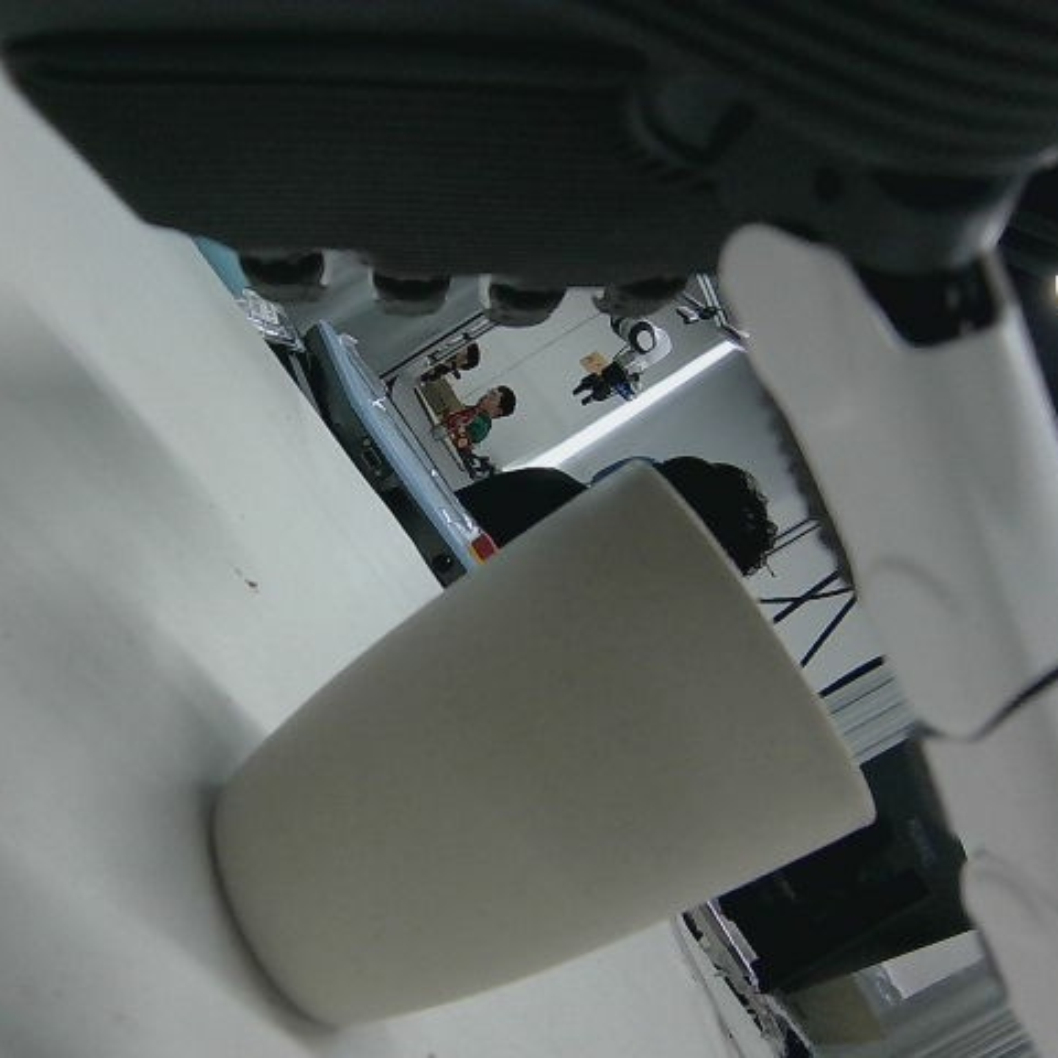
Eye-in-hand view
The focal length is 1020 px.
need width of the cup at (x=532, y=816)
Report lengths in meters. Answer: About 0.064 meters.
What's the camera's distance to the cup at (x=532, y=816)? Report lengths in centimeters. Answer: About 15.8 centimeters.
